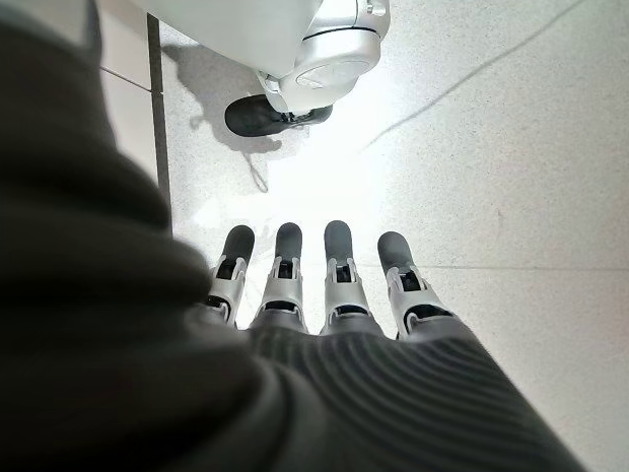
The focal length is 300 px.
Q1. Which is nearer to us in this shot, pixel 115,46 or the pale floor near 495,144?
Options: the pale floor near 495,144 | pixel 115,46
A1. pixel 115,46

Q2. distance from pixel 600,87 to the pale floor near 495,144?
Options: 14.1 inches | 7.3 inches | 3.8 inches
A2. 7.3 inches

Q3. Pixel 530,126 — depth?
Options: 20.5 inches | 11.5 inches
A3. 20.5 inches

Q4. How far away does pixel 217,93 sit from the point where this was shot?
Options: 91.8 inches | 20.0 inches | 55.2 inches | 33.2 inches
A4. 20.0 inches

Q5. So how far away from us is pixel 600,87 in this picture?
Options: 12.3 inches | 20.3 inches
A5. 20.3 inches

Q6. Is the separation between pixel 199,191 and the camera under 41 inches?
Options: No | Yes
A6. Yes

Q7. How far off is pixel 504,92 from whoever took this picture?
Options: 28.5 inches | 20.2 inches
A7. 20.2 inches

